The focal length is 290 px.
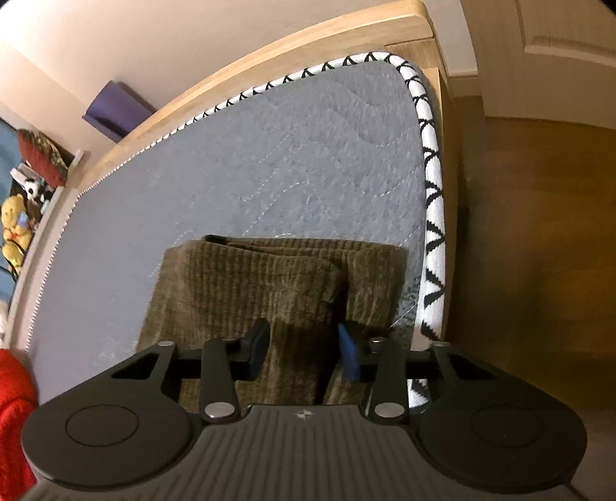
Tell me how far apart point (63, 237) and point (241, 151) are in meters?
1.184

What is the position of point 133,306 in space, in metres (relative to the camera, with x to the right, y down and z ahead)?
(-0.228, 0.060, 0.322)

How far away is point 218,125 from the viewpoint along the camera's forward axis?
1.299ft

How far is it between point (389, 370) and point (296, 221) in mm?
163

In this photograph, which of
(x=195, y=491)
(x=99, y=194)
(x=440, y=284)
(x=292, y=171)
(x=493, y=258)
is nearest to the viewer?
(x=195, y=491)

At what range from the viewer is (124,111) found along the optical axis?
852 millimetres

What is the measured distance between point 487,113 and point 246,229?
0.701 meters

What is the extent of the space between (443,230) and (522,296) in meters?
0.438

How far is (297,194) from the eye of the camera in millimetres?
233

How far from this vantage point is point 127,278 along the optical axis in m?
0.364

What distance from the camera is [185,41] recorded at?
0.643 metres

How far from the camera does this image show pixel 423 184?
176 mm

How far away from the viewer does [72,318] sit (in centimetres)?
48.0

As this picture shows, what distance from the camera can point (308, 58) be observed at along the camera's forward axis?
0.304 m

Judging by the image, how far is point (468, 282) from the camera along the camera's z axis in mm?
505

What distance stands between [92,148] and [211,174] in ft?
4.161

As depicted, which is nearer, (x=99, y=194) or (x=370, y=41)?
(x=370, y=41)

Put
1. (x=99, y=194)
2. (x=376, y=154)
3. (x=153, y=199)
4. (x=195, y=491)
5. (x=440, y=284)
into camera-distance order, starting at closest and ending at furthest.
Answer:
1. (x=195, y=491)
2. (x=440, y=284)
3. (x=376, y=154)
4. (x=153, y=199)
5. (x=99, y=194)

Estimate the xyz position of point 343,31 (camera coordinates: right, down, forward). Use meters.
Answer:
(0.041, -0.268, 0.256)

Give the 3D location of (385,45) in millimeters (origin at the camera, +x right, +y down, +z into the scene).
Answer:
(88, -247, 255)

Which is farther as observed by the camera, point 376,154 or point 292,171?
point 292,171

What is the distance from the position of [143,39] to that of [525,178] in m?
1.194

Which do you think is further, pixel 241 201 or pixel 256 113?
pixel 256 113
